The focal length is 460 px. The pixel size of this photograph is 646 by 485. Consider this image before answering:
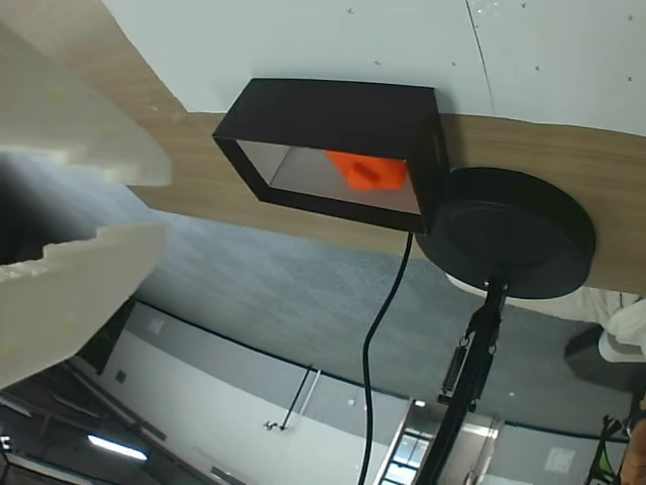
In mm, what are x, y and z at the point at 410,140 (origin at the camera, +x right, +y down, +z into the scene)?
(57, -52, 264)

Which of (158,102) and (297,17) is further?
(158,102)

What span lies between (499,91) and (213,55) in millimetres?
222

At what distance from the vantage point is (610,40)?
0.181 meters

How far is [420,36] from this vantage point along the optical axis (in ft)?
0.817

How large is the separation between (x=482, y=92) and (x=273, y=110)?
0.479 feet

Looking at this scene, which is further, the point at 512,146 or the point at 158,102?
the point at 158,102

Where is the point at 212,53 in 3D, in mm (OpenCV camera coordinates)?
(-81, -142, 343)

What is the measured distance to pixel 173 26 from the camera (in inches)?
13.12

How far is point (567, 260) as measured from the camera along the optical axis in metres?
0.326

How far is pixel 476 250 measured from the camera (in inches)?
15.00

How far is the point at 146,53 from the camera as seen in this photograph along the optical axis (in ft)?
1.239

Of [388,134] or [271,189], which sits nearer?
[388,134]

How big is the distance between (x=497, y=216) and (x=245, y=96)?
0.699 feet

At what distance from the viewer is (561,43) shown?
20.2cm

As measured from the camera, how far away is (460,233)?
1.217ft

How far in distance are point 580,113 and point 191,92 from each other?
333 millimetres

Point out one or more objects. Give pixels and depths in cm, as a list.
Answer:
- square (368, 171): 32.5 cm
- box (334, 122): 29.2 cm
